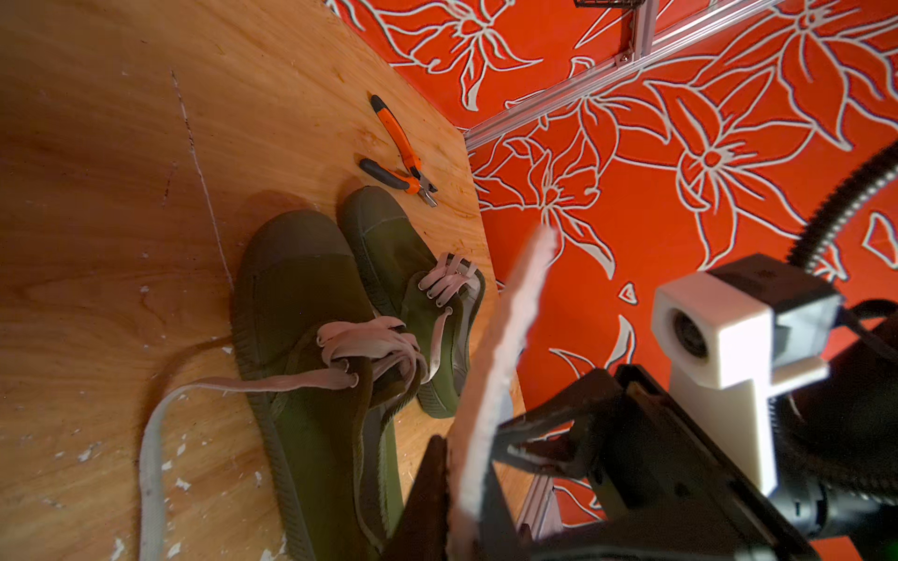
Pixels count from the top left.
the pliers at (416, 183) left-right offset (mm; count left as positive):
54
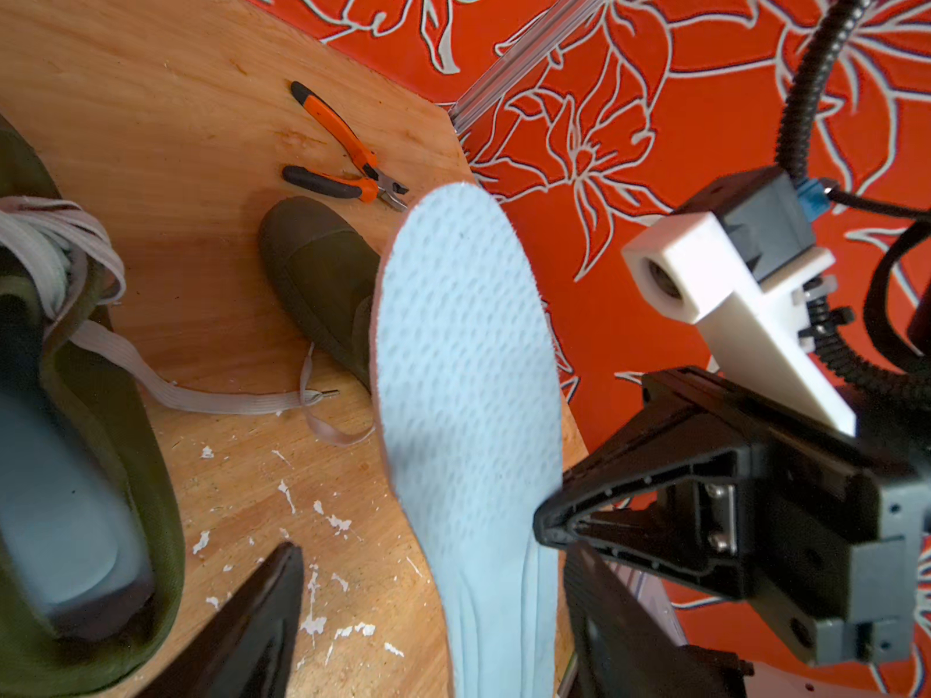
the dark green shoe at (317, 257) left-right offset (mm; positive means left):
86
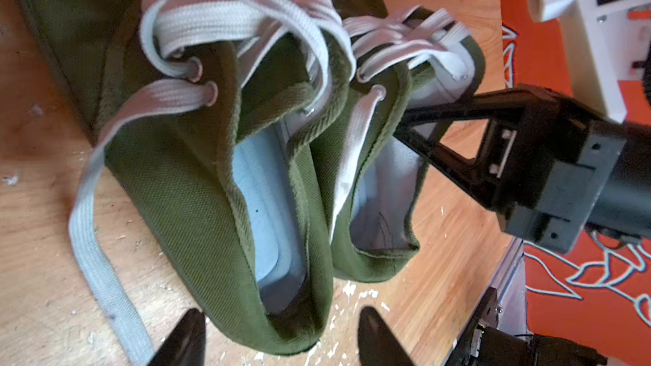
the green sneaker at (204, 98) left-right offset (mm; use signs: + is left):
26
